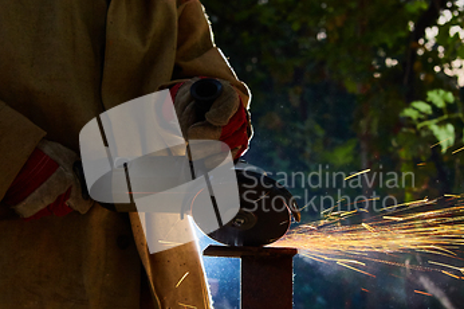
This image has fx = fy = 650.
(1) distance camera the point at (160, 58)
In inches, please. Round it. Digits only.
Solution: 45
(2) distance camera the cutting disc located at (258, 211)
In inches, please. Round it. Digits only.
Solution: 41
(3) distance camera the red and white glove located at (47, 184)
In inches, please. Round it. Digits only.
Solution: 37
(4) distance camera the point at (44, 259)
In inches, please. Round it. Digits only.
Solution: 39
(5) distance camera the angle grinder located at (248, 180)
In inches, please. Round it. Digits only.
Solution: 40
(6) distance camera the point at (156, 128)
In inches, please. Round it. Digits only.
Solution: 44
